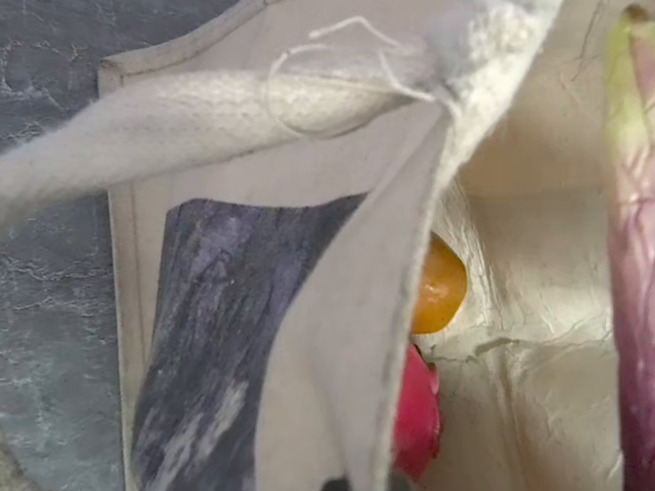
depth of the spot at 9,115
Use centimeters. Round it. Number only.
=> 32
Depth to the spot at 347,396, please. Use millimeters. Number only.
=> 88
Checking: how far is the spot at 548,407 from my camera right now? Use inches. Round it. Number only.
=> 12
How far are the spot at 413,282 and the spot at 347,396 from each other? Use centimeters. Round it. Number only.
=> 2
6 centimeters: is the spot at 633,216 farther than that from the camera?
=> Yes.
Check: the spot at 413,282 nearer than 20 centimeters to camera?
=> Yes.
